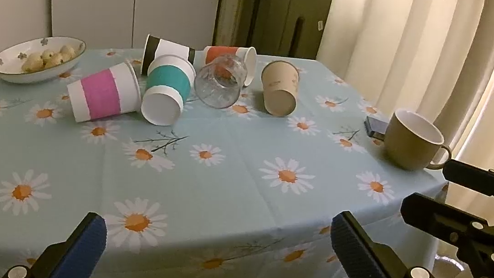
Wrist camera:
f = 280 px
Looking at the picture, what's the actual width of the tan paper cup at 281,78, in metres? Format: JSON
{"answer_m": 0.056}
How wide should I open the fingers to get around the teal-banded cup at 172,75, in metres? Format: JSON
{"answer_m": 0.058}
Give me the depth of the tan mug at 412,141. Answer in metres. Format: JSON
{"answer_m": 0.347}
